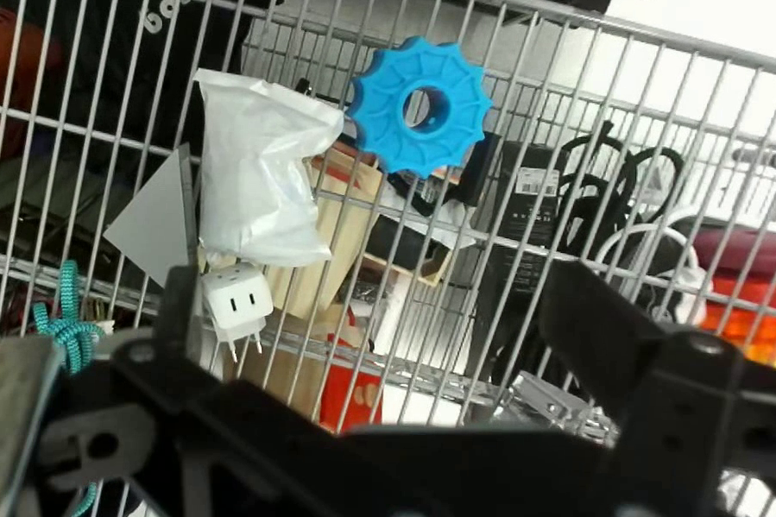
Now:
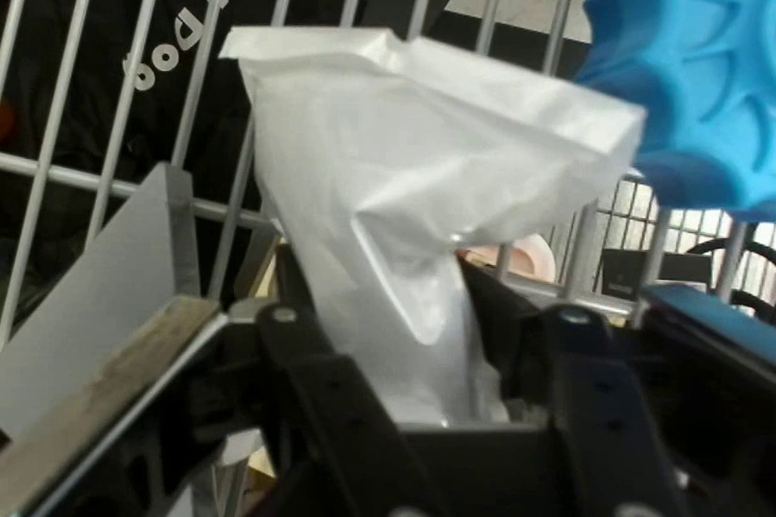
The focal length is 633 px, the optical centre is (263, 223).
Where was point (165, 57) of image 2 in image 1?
[169, 7]
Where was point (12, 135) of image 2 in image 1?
[60, 63]
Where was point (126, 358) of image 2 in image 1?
on the gripper
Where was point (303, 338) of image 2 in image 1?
on the gripper
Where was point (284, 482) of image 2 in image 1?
on the gripper
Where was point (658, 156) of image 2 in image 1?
[366, 150]
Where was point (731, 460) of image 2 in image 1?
on the gripper
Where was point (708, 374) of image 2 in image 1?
on the gripper
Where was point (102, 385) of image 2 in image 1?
on the gripper
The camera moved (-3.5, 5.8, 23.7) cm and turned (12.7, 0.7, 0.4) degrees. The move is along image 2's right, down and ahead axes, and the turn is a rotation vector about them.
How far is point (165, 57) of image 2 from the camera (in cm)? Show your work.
Match in image 1: (169, 7)
Lens distortion: small
Corrected for the turn = (169, 7) rotated by (-12.7, -0.7, -0.4) degrees = (165, 155)
Parallax in y = 155 - 57 = 98 px
Pixels from centre = 155 - 223 = -68 px
Depth = (focal length * move down - pixels from centre * move ahead) / parallax = (633 * 5.8 - (-68) * 23.7) / 98 = (3671.4 - (-1611.6)) / 98 = 5283 / 98 = 53.9 cm
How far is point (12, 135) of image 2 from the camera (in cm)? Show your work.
Match in image 1: (60, 63)
Lens distortion: small
Corrected for the turn = (60, 63) rotated by (-12.7, -0.7, -0.4) degrees = (57, 208)
Parallax in y = 208 - 135 = 73 px
Pixels from centre = 208 - 223 = -15 px
Depth = (focal length * move down - pixels from centre * move ahead) / parallax = (633 * 5.8 - (-15) * 23.7) / 73 = (3671.4 - (-355.5)) / 73 = 4026.9 / 73 = 55.2 cm
